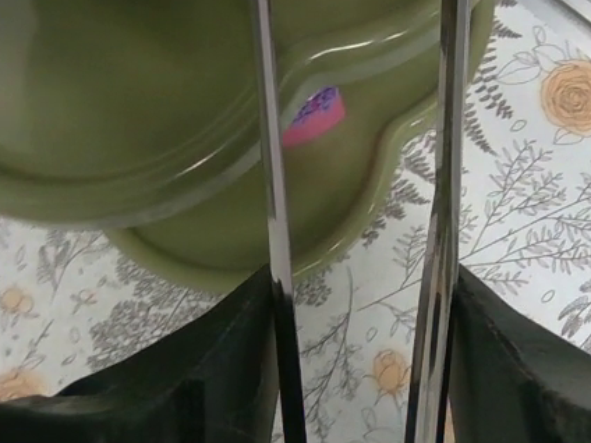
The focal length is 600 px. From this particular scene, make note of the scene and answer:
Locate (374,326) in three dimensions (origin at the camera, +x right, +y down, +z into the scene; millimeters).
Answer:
(40, 53, 301)

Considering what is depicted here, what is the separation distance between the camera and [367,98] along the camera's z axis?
1.005 ft

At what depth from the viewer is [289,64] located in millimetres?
170

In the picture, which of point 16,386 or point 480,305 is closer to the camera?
point 480,305

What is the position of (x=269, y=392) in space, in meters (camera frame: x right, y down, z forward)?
(-0.005, 0.034, 0.122)

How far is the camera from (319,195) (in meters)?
0.304

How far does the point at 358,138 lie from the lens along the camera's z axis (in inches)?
12.02

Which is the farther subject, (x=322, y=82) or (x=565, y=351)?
(x=322, y=82)

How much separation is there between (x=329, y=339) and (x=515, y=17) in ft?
0.648

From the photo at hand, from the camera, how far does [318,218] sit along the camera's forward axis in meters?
0.302

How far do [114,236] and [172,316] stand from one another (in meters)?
0.049

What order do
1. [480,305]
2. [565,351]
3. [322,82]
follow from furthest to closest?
[322,82], [480,305], [565,351]

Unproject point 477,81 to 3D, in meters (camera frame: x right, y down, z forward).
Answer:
(0.097, -0.075, 0.310)

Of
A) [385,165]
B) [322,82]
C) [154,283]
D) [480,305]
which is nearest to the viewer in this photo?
[480,305]

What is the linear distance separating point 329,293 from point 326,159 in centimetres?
6.8

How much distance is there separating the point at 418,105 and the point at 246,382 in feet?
0.743

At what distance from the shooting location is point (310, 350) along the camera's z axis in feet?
0.995

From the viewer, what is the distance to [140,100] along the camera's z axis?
0.179 meters

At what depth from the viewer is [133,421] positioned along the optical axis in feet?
0.186

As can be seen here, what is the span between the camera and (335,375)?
0.301 m

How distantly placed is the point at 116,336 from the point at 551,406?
0.919 ft

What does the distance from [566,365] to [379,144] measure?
226mm

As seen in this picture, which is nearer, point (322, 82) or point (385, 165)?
point (322, 82)
